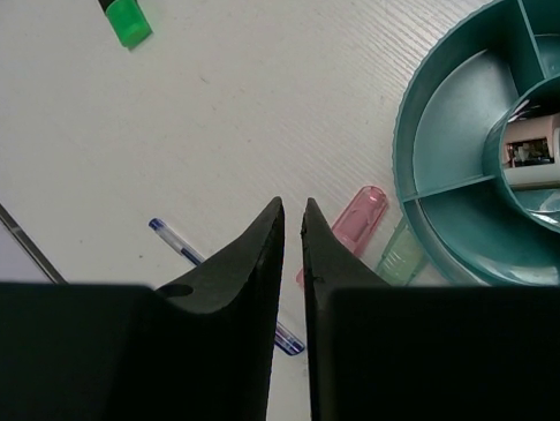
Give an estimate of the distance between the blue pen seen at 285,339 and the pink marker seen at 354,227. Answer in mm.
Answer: 95
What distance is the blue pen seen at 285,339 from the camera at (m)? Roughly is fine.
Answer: 0.31
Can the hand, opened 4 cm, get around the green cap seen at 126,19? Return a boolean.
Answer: true
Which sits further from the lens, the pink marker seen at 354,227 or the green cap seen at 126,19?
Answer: green cap
